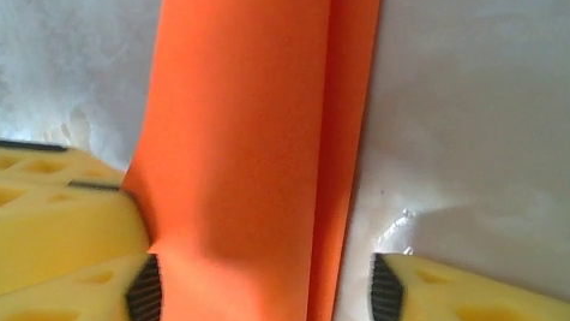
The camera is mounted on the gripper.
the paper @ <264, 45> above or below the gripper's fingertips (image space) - Above.
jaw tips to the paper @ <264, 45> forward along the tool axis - 0.6 inches.
